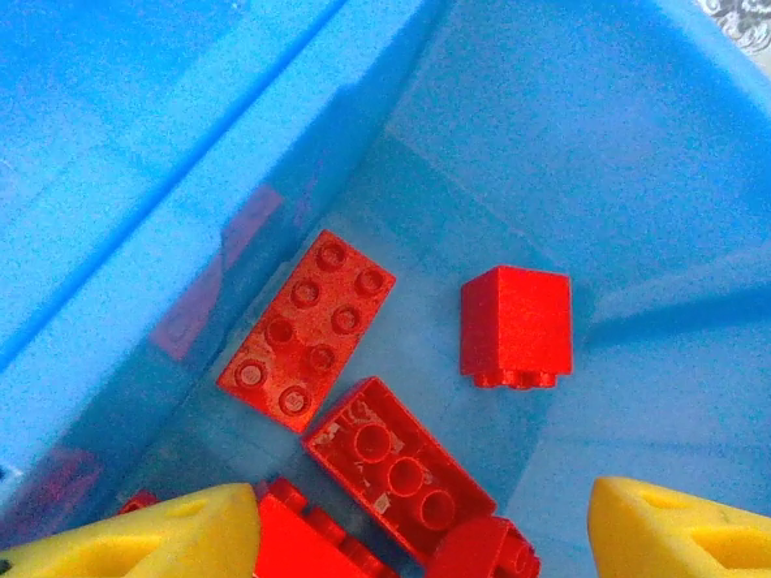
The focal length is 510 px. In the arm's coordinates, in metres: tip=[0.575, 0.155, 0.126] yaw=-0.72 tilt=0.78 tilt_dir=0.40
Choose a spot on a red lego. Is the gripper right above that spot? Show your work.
Red lego: at (288, 363)
Where the gripper would land: (328, 478)
Error right in the picture ~ -0.015 m
Error up in the picture ~ 0.036 m
Picture right, in the arm's axes = (cos(yaw), sin(yaw)) = (cos(-0.72), sin(-0.72)) = (0.752, -0.659)
Picture up, in the arm's axes = (-sin(yaw), cos(yaw)) = (0.659, 0.752)
Move = error right * picture right + error up * picture up = -0.015 * (0.752, -0.659) + 0.036 * (0.659, 0.752) = (0.012, 0.037) m
New position = tip + move = (0.575, 0.155) + (0.012, 0.037) = (0.587, 0.192) m
Length of the move = sqrt(0.012**2 + 0.037**2) = 0.039 m
Lined up (within 0.02 m)? 0.039 >= 0.02, so no
